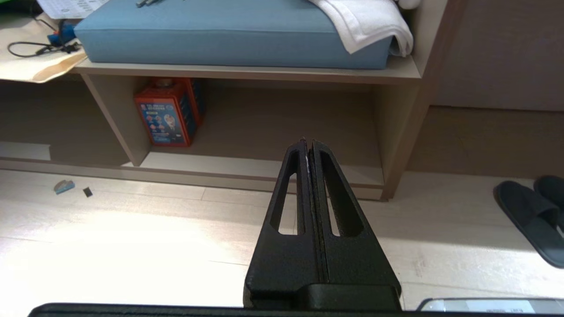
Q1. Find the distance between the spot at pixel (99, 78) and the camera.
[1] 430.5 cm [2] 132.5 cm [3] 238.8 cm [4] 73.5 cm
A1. [4] 73.5 cm

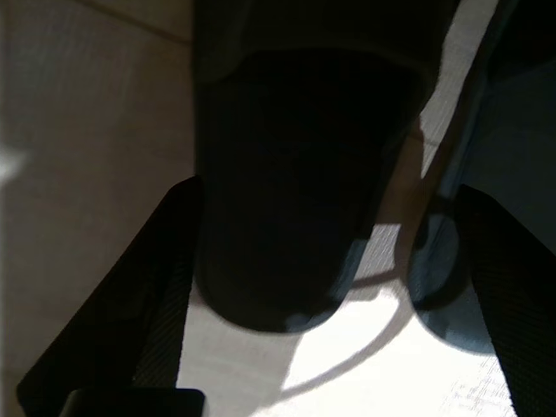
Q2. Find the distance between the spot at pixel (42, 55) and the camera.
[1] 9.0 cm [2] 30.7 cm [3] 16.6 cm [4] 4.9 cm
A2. [3] 16.6 cm

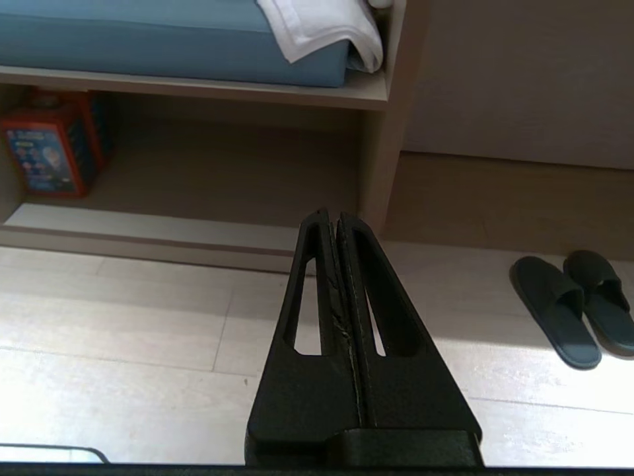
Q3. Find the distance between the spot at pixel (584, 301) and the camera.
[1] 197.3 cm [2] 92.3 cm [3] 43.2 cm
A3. [2] 92.3 cm

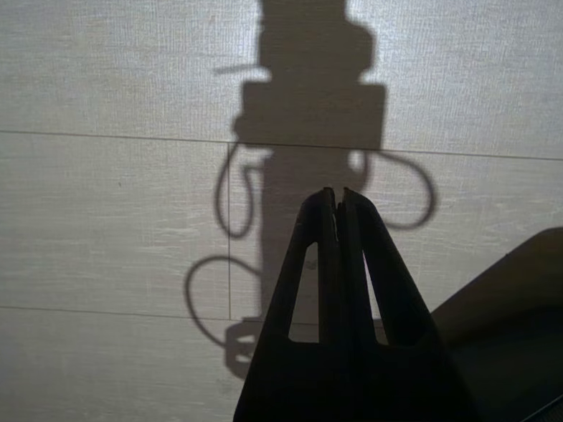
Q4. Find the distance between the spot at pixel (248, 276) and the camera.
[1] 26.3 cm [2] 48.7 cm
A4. [2] 48.7 cm

